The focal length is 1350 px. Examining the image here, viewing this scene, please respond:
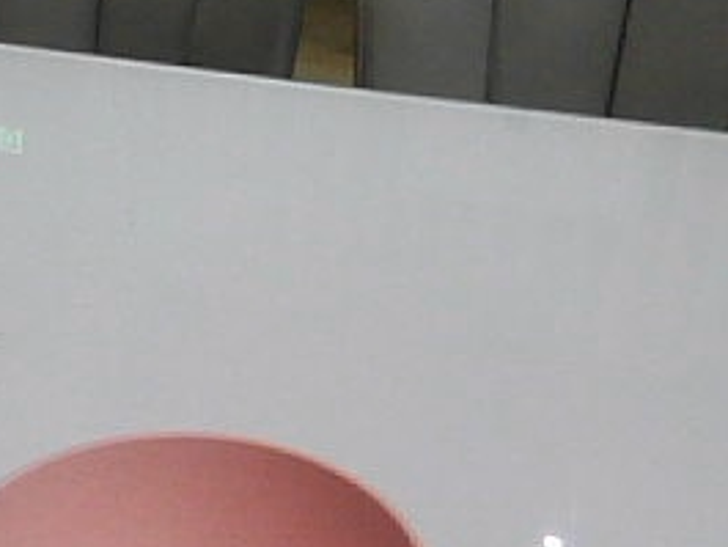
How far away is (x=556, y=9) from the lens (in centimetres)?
131.9

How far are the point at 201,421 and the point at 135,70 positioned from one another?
44.4 centimetres

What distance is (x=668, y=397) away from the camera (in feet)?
1.907

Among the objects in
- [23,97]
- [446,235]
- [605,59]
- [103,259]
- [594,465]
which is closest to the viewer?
[594,465]

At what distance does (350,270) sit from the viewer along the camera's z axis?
0.667 m

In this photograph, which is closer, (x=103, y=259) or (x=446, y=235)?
(x=103, y=259)

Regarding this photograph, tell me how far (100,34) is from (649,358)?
98.0cm

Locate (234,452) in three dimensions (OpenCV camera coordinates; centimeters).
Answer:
(-3.9, 5.5, 41.0)

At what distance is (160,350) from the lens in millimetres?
578

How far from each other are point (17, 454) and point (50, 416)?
0.029 m

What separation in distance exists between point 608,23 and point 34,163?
728 millimetres

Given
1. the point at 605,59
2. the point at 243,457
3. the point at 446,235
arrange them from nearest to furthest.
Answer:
the point at 243,457, the point at 446,235, the point at 605,59

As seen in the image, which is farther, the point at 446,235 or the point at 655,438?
the point at 446,235

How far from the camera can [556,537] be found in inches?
19.09

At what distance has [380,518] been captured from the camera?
0.388 meters

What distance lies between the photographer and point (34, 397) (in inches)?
21.01

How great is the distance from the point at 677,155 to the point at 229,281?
0.331m

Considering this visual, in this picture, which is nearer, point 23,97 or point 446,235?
point 446,235

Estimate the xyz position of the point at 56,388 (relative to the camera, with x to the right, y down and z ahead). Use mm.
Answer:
(-125, 47, 542)

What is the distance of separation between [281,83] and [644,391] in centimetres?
41.1

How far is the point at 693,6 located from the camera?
1.294m

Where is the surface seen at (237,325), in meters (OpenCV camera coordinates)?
(-0.057, 0.023, 0.605)

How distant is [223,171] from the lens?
766 millimetres
